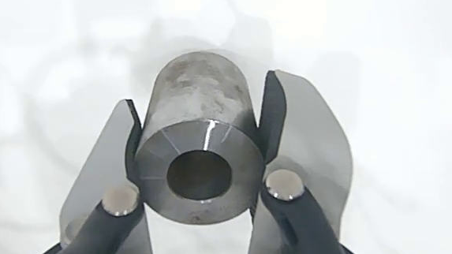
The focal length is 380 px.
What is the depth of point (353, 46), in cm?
14.9
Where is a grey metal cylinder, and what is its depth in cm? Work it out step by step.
Position in the image: (199, 162)
Endpoints: (137, 150), (256, 127)
Size in pixels = √((256 - 137)² + (150 - 127)²) = 121 px
Physical size ≈ 3.2 cm
Depth = focal length × physical size / size in pixels = 380 × 3.2 / 121 = 10.0 cm
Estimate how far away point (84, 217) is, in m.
0.085
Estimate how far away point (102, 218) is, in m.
0.080
